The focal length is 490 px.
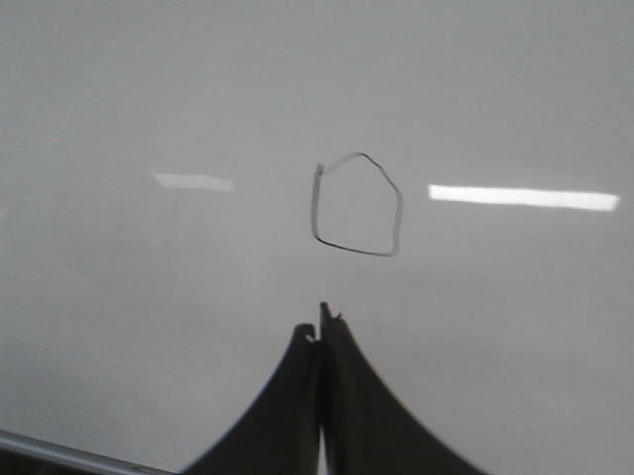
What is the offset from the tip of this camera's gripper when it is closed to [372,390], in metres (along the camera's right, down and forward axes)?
(0.007, -0.004, -0.034)

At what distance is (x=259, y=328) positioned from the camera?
1.363 feet

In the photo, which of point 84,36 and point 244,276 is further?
point 84,36

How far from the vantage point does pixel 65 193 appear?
0.481 meters

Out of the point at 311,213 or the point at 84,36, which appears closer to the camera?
the point at 311,213

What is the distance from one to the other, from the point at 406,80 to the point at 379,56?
0.098 feet

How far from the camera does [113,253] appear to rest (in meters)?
0.463

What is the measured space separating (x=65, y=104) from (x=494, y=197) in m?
0.407

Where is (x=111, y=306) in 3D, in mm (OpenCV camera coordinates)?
(-190, 76, 462)

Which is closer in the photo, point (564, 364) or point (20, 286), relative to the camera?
point (564, 364)

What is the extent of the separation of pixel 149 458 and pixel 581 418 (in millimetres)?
363

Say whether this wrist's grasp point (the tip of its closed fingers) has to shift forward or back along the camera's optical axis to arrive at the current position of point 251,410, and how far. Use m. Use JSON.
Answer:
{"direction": "back", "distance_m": 0.039}

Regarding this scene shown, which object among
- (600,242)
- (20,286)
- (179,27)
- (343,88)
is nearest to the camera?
(600,242)

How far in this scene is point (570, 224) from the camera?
348 mm

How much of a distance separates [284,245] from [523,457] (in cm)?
23.6

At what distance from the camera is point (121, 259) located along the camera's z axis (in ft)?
1.509

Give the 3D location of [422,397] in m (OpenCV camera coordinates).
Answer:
(0.082, 0.130, 0.372)

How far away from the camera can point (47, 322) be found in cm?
48.5

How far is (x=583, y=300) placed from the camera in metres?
0.343

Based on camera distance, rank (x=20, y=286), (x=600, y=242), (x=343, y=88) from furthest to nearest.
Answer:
(x=20, y=286)
(x=343, y=88)
(x=600, y=242)

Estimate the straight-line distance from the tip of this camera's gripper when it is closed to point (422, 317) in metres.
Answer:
0.273

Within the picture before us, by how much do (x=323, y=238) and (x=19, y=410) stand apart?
1.206 feet

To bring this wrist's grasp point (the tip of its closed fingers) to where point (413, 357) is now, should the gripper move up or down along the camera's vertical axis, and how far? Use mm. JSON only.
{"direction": "down", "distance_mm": 69}

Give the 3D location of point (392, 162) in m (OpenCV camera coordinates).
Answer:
(0.063, -0.050, 0.388)

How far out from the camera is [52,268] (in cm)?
48.4

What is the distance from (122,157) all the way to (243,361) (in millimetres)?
221

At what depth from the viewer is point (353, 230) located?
15.57 inches
